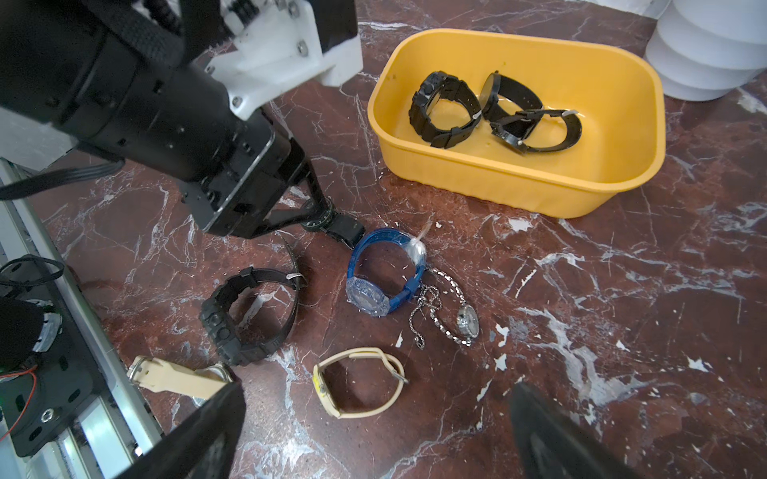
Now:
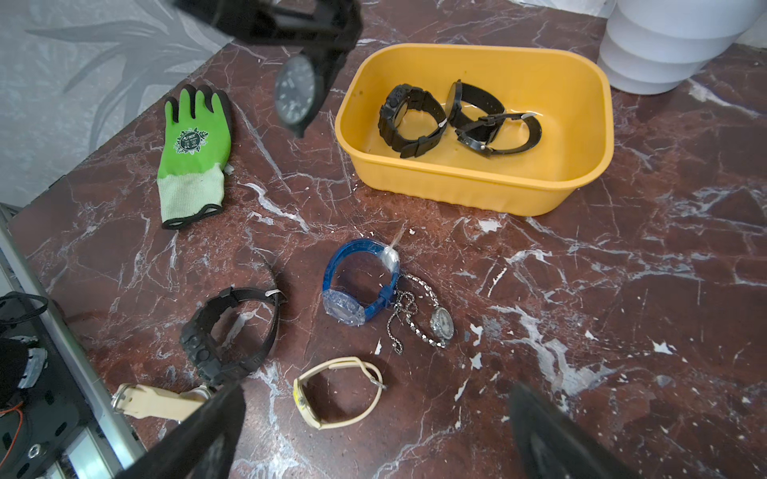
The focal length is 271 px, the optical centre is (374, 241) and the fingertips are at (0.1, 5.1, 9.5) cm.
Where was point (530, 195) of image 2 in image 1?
[569, 195]
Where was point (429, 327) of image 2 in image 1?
[453, 324]
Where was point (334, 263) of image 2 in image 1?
[358, 251]
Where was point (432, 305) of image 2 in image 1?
[458, 301]
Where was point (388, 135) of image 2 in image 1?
[419, 123]
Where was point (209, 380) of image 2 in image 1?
[227, 359]
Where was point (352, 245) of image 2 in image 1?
[377, 234]
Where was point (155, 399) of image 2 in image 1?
[171, 374]
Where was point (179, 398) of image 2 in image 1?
[194, 374]
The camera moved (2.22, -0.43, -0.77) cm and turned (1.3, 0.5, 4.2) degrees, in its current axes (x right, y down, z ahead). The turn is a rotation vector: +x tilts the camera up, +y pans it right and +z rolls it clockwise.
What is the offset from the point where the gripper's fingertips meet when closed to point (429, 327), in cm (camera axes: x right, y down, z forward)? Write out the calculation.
Same point in image 1: (453, 324)
Lens distortion: small
Without the rotation = (453, 324) rotated by (-1.3, -0.5, -4.2) degrees = (457, 325)
Disparity in x = 457 − 429 = 28 px
Pixels from centre = 457 − 374 = 83 px
Depth = (focal length × move right − pixels from centre × move ahead) / disparity = (271 × 2.22 − 83 × (-0.77)) / 28 = (601.62 − (-63.91)) / 28 = 665.53 / 28 = 23.8 cm
Right of the camera ≈ 4.8 cm
Down from the camera ≈ 7.1 cm
From the fingertips = (right, down, depth) − fingertips = (4.8, 7.1, 23.8) − (0.1, 5.1, 9.5) = (4.7, 2.0, 14.3) cm
Between the fingers? no
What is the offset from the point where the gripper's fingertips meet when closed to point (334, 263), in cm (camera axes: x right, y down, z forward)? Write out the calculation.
Same point in image 1: (358, 251)
Lens distortion: small
Without the rotation = (358, 251) rotated by (-1.3, -0.5, -4.2) degrees = (357, 258)
Disparity in x = 357 − 334 = 23 px
Pixels from centre = 357 − 374 = -17 px
Depth = (focal length × move right − pixels from centre × move ahead) / disparity = (271 × 2.22 − (-17) × (-0.77)) / 23 = (601.62 − 13.09) / 23 = 588.53 / 23 = 25.6 cm
Right of the camera = (x − centre x) × depth / focal length = (334 − 374) × 25.6 / 271 = -3.8 cm
Down from the camera = (y − centre y) × depth / focal length = (263 − 241) × 25.6 / 271 = 2.1 cm
From the fingertips = (right, down, depth) − fingertips = (-3.8, 2.1, 25.6) − (0.1, 5.1, 9.5) = (-3.9, -3.0, 16.1) cm
Between the fingers? no
